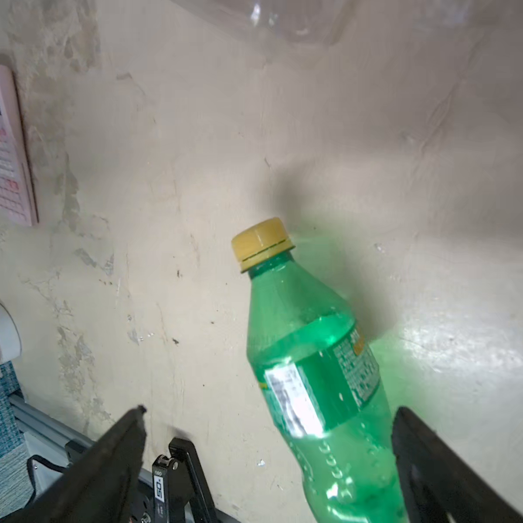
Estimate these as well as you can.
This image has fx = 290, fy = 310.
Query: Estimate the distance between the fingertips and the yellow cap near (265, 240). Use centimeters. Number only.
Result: 8
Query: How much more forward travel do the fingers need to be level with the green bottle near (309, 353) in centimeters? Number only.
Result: 4
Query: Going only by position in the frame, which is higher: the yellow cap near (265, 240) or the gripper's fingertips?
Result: the yellow cap near (265, 240)
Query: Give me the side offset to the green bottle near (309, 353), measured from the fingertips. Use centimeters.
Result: 2 to the right
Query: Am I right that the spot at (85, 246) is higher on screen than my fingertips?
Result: yes
